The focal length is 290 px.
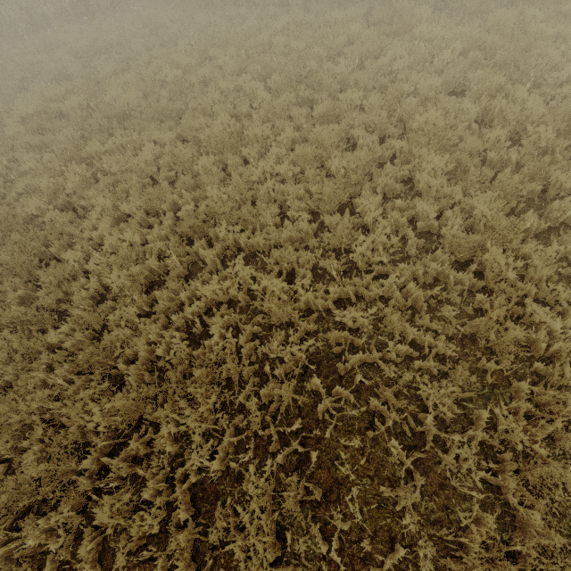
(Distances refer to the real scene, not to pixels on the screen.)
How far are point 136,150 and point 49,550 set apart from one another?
26.7 feet

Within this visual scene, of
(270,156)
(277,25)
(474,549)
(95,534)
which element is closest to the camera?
(474,549)

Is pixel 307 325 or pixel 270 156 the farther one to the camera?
pixel 270 156

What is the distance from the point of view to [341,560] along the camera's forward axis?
3.07m

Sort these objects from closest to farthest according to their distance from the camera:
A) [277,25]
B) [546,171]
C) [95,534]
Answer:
[95,534]
[546,171]
[277,25]

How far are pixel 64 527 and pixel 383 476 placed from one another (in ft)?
13.3

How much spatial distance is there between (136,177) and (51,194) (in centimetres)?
214

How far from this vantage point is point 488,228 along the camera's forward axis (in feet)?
14.6

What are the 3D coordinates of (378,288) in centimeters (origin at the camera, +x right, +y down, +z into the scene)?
(153, 5, 470)

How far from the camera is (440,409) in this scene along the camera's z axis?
11.0ft

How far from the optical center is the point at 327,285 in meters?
4.89

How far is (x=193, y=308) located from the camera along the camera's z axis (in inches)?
185

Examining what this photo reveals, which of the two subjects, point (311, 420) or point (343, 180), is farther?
point (343, 180)

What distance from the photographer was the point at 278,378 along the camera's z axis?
13.8 ft

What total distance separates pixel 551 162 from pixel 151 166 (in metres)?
8.60

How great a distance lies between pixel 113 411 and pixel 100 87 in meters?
11.0

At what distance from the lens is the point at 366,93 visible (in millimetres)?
7523

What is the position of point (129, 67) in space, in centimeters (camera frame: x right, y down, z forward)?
(-632, -885, 1159)

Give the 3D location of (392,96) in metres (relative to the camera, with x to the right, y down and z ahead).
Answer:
(2.50, -4.42, 6.69)

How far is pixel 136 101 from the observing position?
880 cm

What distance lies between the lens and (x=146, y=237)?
5.66 meters

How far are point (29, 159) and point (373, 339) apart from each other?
34.5ft

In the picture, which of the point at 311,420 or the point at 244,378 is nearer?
the point at 311,420
